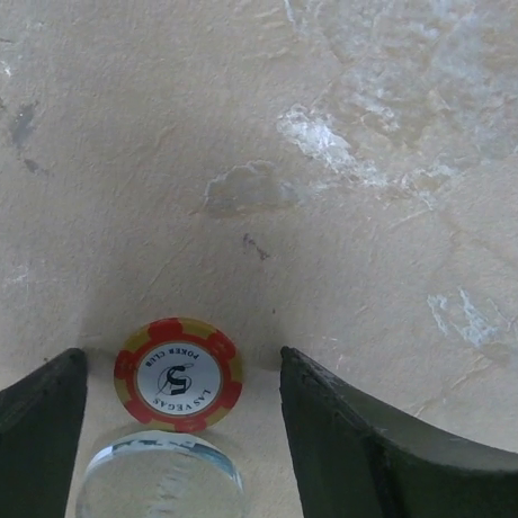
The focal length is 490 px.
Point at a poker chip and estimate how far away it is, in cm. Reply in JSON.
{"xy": [177, 372], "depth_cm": 15.2}
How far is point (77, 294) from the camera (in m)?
0.145
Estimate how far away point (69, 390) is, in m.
0.126
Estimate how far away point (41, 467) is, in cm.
10.2
